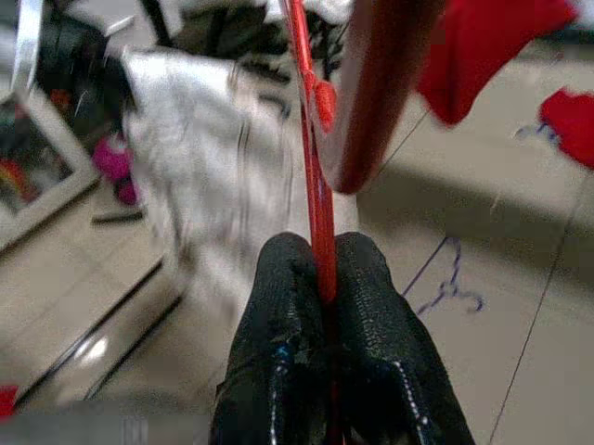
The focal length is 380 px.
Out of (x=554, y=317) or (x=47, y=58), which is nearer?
(x=47, y=58)

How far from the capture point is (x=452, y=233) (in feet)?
3.442

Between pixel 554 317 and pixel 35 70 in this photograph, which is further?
pixel 554 317

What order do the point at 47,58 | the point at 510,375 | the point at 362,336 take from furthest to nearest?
the point at 510,375
the point at 47,58
the point at 362,336

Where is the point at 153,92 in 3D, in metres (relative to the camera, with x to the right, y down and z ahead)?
(-0.108, -0.101, 0.297)

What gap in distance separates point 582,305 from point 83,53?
108.1 cm

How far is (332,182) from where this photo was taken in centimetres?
6.0

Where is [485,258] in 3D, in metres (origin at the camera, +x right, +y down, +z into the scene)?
(0.511, 0.099, 0.984)

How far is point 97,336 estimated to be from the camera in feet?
3.256

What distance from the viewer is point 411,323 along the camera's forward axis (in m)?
0.064

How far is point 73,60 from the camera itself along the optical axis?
30.0cm

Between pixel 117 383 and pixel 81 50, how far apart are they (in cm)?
82.8

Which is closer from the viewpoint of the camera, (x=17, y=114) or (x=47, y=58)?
(x=47, y=58)

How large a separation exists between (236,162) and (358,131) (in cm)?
26.1

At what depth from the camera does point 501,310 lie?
897 mm

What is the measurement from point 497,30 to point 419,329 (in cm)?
35.9

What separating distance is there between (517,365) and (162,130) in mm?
885

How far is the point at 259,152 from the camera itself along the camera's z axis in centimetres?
30.0

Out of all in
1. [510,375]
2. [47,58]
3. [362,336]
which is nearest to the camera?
[362,336]

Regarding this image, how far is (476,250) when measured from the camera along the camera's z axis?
1.001m

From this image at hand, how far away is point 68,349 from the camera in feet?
3.209

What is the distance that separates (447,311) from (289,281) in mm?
949

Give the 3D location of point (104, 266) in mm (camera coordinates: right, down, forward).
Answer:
(-571, 140, 1158)
